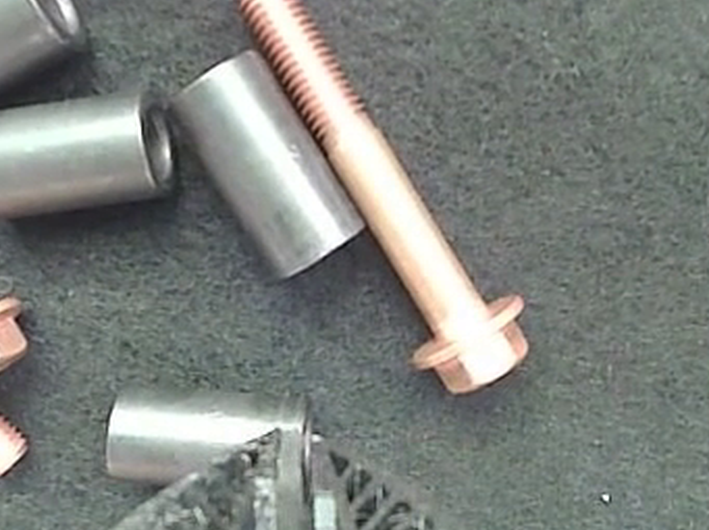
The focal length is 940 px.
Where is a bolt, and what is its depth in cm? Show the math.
Pixel: (477, 346)
Edges: (260, 49), (500, 376)
Size in the image = sqrt((500 - 260)^2 + (376 - 49)^2) = 406 px
Real size: about 6.8 cm
Distance from the camera = focal length * real size / size in the image = 940 * 6.8 / 406 = 15.7 cm
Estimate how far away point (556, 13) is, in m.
0.158
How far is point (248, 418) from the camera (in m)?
0.166
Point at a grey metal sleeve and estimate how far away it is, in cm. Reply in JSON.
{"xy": [1, 23], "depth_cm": 15.2}
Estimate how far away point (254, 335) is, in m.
0.175
